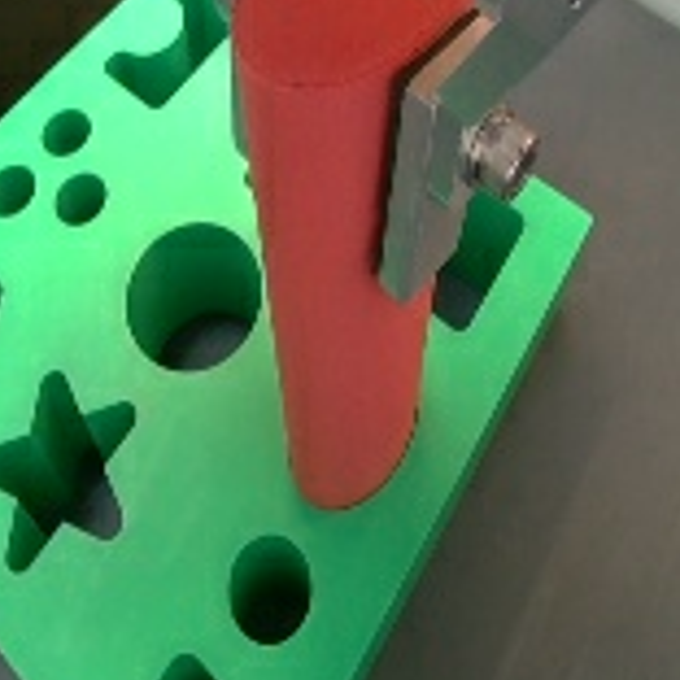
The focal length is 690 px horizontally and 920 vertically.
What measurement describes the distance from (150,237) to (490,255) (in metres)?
0.145

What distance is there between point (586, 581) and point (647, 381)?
0.252 ft

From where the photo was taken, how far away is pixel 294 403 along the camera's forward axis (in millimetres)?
183

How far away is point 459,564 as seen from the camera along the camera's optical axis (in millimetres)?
270

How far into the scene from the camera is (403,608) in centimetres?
26.2

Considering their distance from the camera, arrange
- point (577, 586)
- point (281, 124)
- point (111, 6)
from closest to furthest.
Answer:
point (281, 124) < point (577, 586) < point (111, 6)

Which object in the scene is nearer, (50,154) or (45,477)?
(45,477)

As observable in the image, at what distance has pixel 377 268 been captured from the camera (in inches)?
5.68

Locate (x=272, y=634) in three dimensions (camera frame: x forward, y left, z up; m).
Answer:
(0.255, 0.025, -0.082)

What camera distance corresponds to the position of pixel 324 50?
11.1 centimetres

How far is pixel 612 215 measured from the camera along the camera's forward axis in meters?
0.339

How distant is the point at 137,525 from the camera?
0.222m

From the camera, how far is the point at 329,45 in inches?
4.40

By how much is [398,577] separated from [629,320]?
16.2cm

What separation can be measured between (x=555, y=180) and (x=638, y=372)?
85mm

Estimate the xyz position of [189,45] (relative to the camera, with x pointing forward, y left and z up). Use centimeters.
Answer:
(35.2, 7.9, 11.6)

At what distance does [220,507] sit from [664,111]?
28.7 centimetres

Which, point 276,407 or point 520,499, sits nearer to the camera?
point 276,407

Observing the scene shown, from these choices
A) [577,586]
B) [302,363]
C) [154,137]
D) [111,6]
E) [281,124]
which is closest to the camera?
[281,124]

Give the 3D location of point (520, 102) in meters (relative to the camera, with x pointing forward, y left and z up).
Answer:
(0.368, -0.096, 0.095)

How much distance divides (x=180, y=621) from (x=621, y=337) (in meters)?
0.213

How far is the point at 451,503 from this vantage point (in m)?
0.246

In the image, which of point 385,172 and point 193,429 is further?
point 193,429
